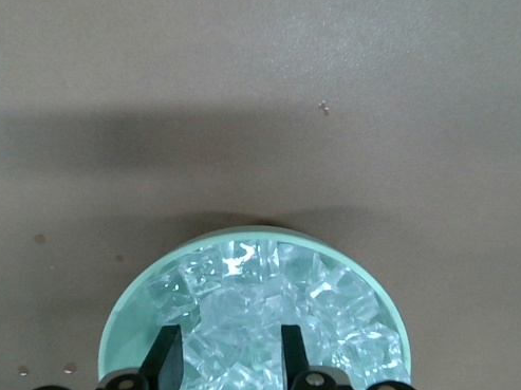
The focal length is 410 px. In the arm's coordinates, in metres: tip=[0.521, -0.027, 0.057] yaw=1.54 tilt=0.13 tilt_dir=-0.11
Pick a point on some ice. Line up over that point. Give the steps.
Ice: at (265, 313)
Where the gripper would land: (232, 320)
Offset right in the picture ≈ 0.015 m
Offset up in the picture ≈ 0.002 m
Picture right, in the arm's axes = (cos(yaw), sin(yaw)) = (cos(1.54), sin(1.54)) = (0.031, 1.000)
Picture up, in the arm's axes = (-sin(yaw), cos(yaw)) = (-1.000, 0.031)
Move = offset right * picture right + offset up * picture up = 0.015 * (0.031, 1.000) + 0.002 * (-1.000, 0.031) = (-0.002, 0.015) m
Goal = tip + move = (0.521, -0.027) + (-0.002, 0.015) = (0.519, -0.012) m
Distance to move = sqrt((-0.002)^2 + 0.015^2) = 0.015 m
Already lined up (within 0.02 m)? 0.015 < 0.02, so yes
